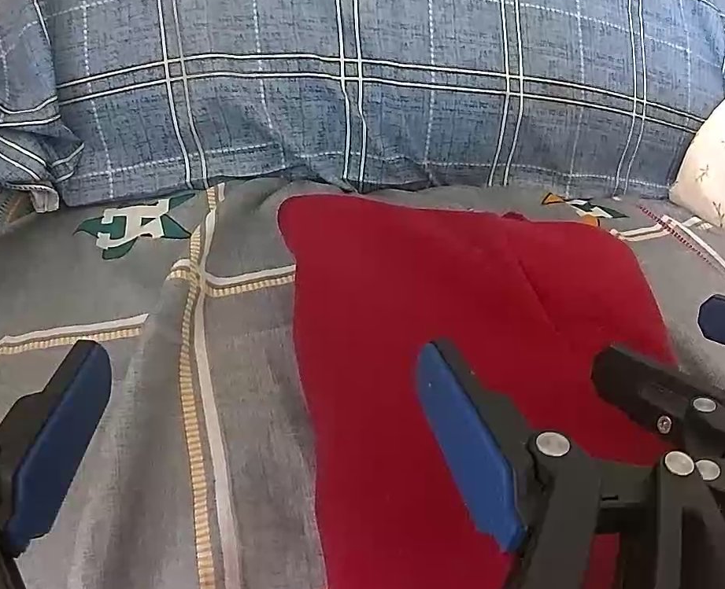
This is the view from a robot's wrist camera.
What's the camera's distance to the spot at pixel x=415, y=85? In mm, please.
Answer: 376
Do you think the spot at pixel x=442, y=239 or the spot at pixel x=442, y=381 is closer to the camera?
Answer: spot at pixel x=442, y=381
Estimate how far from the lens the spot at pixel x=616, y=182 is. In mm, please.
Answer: 462
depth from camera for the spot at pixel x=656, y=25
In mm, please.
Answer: 384
